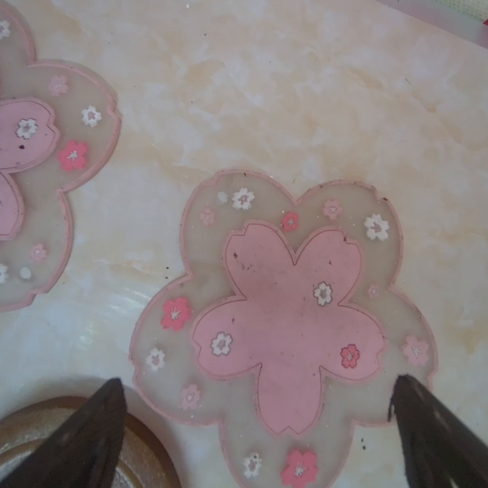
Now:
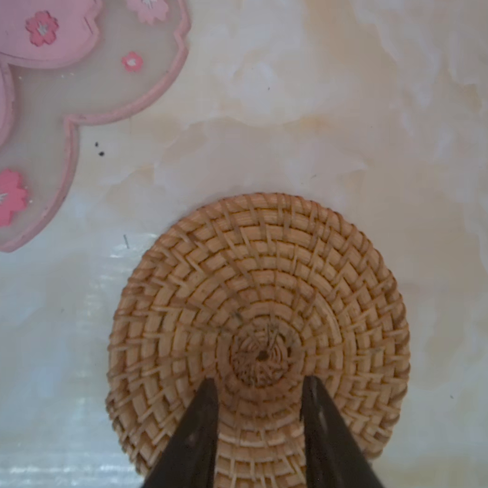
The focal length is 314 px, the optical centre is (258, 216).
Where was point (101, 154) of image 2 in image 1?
[364, 447]
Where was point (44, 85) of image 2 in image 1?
[342, 394]
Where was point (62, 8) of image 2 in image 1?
[362, 344]
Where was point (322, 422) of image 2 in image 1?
on the gripper
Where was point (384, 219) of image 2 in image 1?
out of view
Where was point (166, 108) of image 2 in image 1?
hidden
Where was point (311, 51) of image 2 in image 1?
out of view
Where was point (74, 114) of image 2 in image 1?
[356, 419]
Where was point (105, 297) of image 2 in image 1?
out of view
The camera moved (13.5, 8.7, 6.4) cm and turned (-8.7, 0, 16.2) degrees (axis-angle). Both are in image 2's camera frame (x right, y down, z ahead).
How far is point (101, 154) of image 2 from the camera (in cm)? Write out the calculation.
In image 1: (364, 447)
Lens distortion: small, but non-square pixels can throw off triangulation
Estimated depth ≈ 10.9 cm
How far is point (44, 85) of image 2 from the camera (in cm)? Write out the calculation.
In image 1: (342, 394)
Lens distortion: small, but non-square pixels can throw off triangulation
Estimated depth ≈ 10.7 cm
